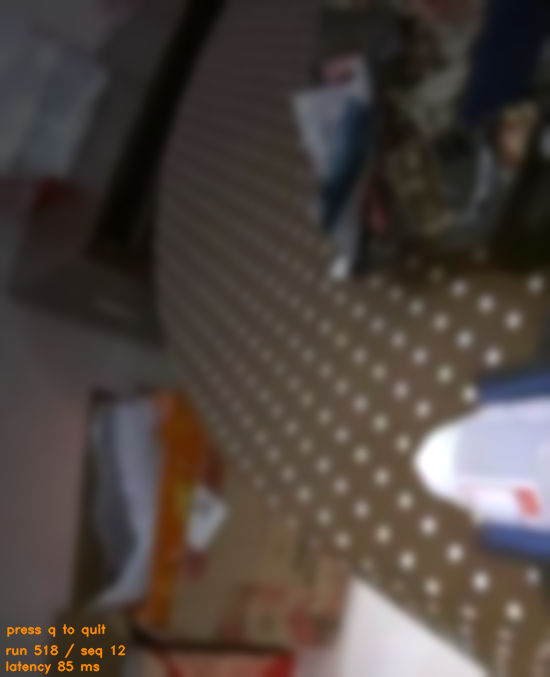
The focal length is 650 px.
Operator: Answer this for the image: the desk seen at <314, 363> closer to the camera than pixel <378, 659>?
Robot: yes
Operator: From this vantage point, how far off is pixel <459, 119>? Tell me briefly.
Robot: About 17.6 centimetres from the camera.
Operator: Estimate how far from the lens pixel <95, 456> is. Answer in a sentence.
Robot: The depth is 93.1 centimetres.
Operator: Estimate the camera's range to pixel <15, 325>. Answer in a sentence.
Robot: That's 104.9 centimetres.
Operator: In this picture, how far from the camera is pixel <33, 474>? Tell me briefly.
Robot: About 105.2 centimetres from the camera.
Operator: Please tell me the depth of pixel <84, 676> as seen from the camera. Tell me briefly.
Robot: Around 103.6 centimetres.
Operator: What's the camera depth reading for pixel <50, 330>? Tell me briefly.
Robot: Approximately 108.6 centimetres.
